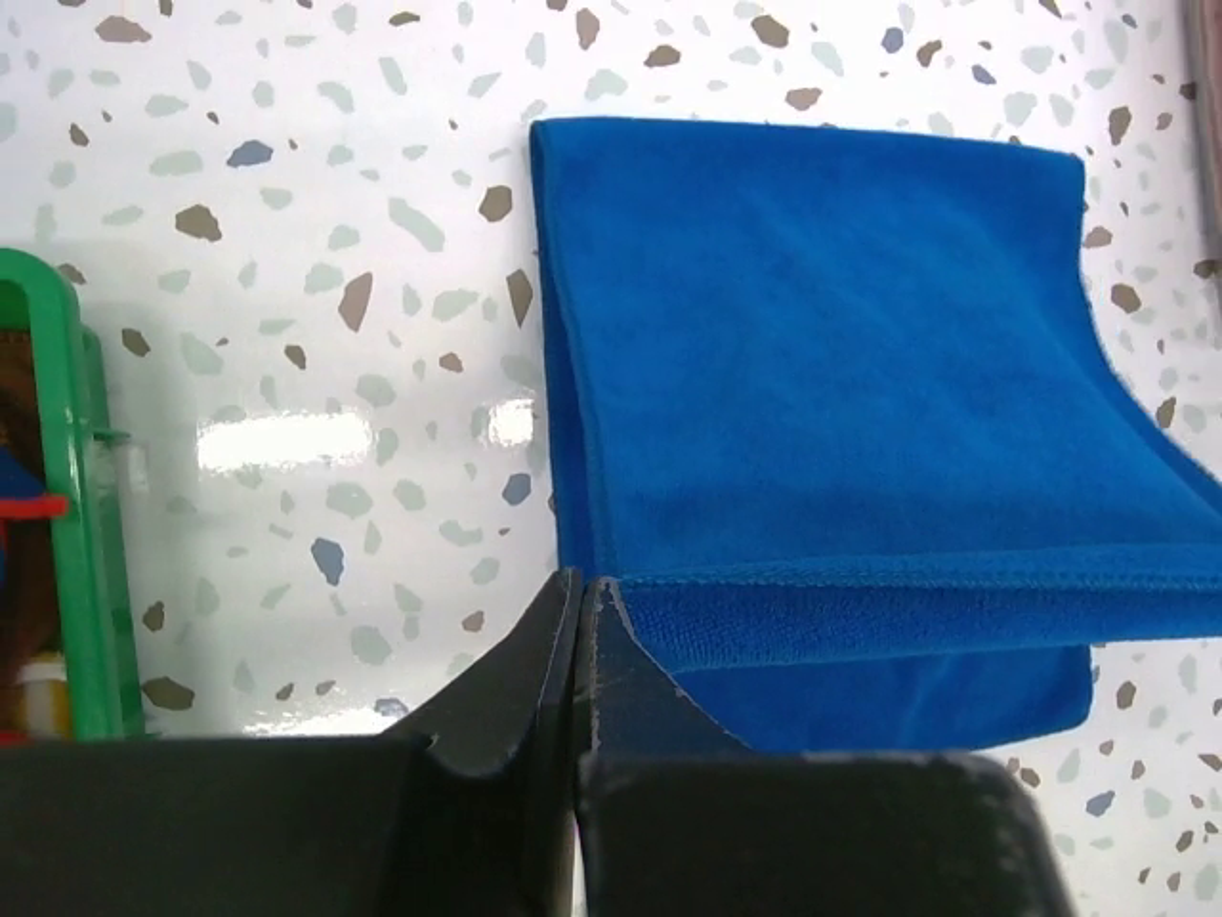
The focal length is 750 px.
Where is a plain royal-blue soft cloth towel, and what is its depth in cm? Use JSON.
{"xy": [863, 472], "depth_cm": 32.6}
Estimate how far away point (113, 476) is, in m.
0.31
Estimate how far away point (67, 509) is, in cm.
25.1
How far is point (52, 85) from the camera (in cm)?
31.4
